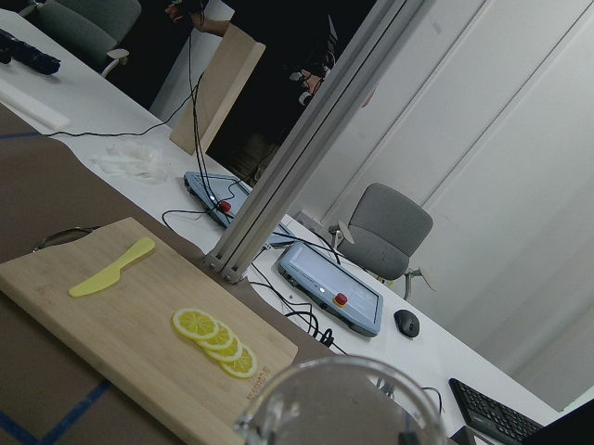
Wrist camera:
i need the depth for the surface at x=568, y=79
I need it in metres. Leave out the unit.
2.188
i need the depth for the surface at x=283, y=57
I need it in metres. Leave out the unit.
1.358
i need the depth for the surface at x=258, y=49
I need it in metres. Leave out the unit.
1.245
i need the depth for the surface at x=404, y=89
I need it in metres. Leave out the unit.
2.364
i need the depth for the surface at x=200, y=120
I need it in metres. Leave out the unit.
1.310
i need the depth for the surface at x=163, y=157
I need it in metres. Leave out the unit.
1.219
